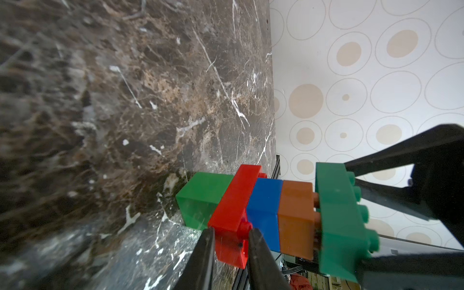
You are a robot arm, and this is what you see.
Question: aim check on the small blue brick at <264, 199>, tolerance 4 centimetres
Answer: Yes

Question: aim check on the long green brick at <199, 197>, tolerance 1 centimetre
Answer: No

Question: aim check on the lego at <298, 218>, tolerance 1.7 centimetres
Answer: No

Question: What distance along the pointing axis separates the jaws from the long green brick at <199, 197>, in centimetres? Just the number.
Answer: 3

